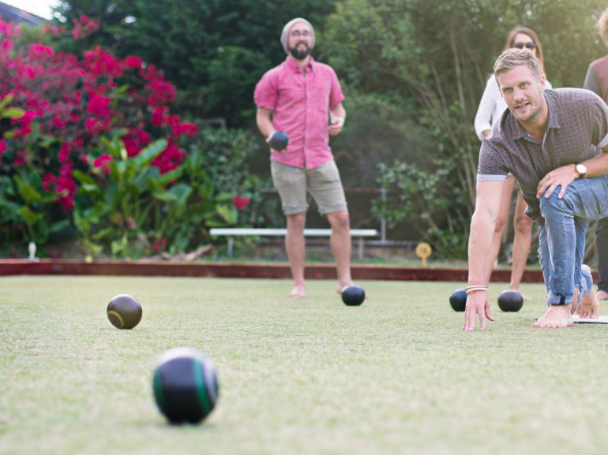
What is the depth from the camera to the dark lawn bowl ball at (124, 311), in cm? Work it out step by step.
Opposite edges: (106, 311), (142, 311)
Actual span parallel to the image plane ≈ 13.1 cm
Span in the image = 142 − 106 = 36 px
Focal length ≈ 870 px
Distance from the camera = focal length × actual span ÷ span in the image = 870 × 13.1 ÷ 36 = 316.6 cm
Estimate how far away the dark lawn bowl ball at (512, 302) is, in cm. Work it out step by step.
Opposite edges: (497, 301), (523, 301)
Actual span parallel to the image plane ≈ 11.8 cm
Span in the image = 523 − 497 = 26 px
Distance from the camera = focal length × actual span ÷ span in the image = 870 × 11.8 ÷ 26 = 394.8 cm
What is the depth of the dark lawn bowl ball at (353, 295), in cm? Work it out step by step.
Opposite edges: (340, 295), (365, 295)
Actual span parallel to the image plane ≈ 12.3 cm
Span in the image = 365 − 340 = 25 px
Distance from the camera = focal length × actual span ÷ span in the image = 870 × 12.3 ÷ 25 = 428.0 cm
